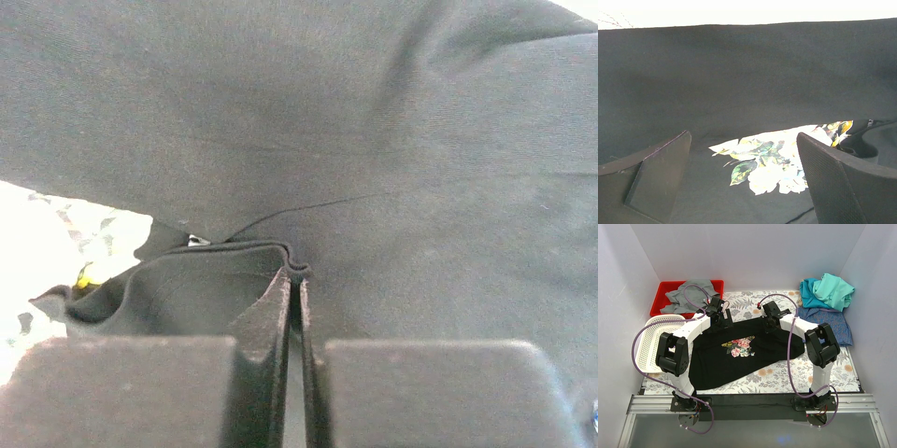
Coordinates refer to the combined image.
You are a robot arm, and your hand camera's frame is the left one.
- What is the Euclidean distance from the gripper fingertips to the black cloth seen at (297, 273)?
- 12 millimetres
